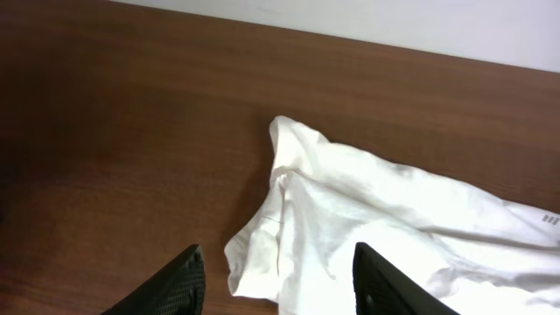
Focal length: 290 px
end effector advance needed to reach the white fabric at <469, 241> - 17.3 cm
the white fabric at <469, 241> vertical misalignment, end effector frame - 15.2 cm down
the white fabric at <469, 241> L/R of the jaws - right
